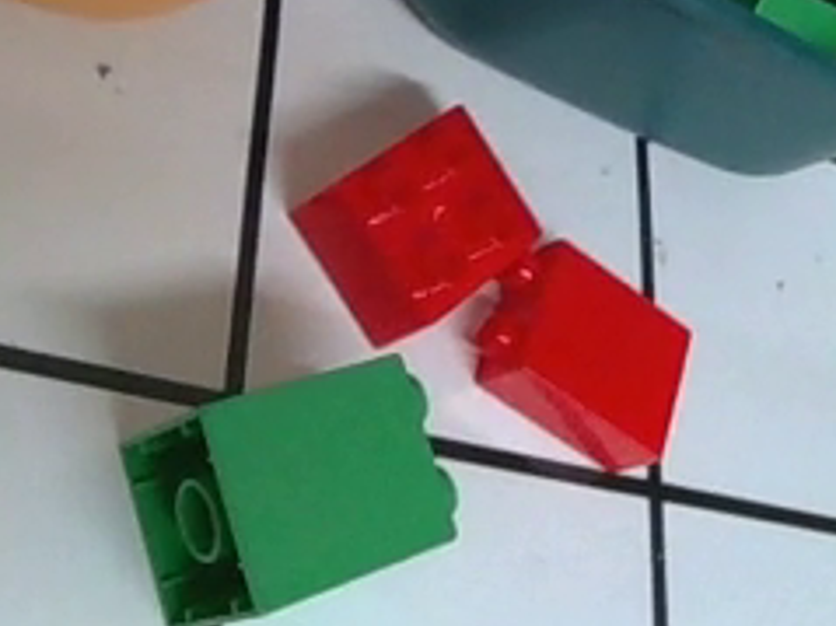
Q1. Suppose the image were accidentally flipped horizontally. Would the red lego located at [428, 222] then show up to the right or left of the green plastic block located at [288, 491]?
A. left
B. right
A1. A.

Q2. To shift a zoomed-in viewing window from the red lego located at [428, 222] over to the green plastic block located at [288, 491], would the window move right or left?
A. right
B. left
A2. B.

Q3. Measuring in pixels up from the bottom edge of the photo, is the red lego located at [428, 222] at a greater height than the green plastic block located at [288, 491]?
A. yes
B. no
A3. A.

